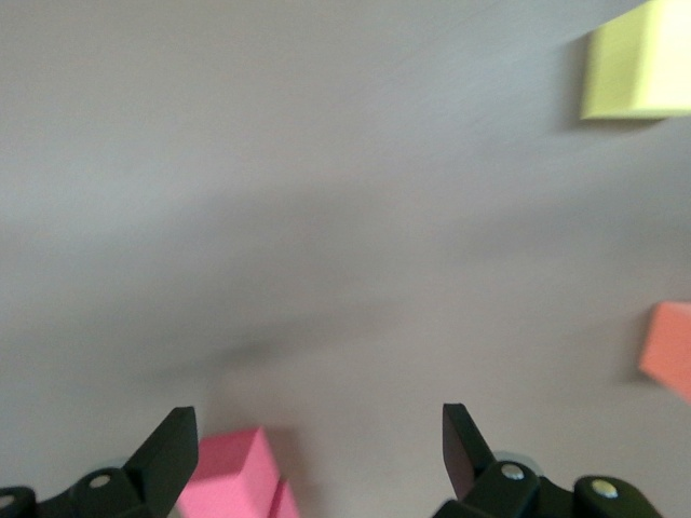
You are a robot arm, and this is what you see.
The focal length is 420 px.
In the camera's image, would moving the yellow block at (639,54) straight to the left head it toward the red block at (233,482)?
yes

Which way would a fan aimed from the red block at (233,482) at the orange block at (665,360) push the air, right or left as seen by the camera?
right

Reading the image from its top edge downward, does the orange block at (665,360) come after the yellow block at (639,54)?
yes

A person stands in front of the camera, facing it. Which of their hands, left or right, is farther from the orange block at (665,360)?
right

